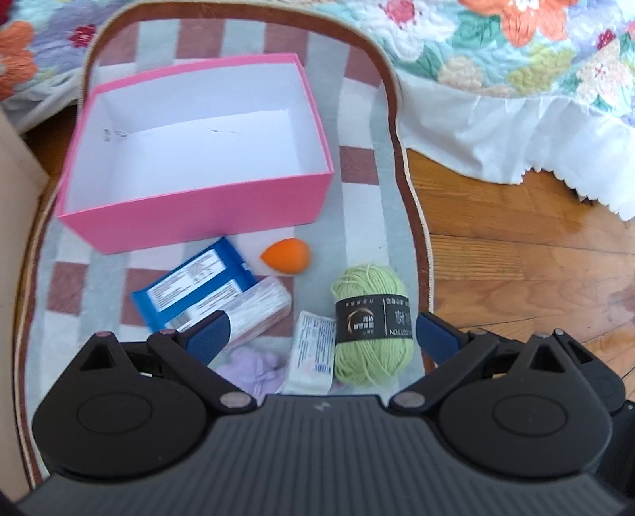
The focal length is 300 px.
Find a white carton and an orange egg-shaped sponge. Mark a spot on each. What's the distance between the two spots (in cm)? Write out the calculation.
White carton: at (314, 353), depth ≈ 27.1 cm
Orange egg-shaped sponge: at (286, 256), depth ≈ 31.2 cm
Difference across the image ≈ 9.7 cm
Depth difference = 31.2 − 27.1 = 4.1 cm
Straight-line distance = √(difference across the image² + depth difference²) = √(9.7² + 4.1²) = 10.5 cm
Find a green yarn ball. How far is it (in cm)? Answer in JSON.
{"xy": [371, 322], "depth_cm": 26.2}
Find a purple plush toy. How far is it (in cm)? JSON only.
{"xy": [254, 367], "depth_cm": 26.3}
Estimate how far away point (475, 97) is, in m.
0.347
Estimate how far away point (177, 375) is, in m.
0.069
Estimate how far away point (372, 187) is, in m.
0.410
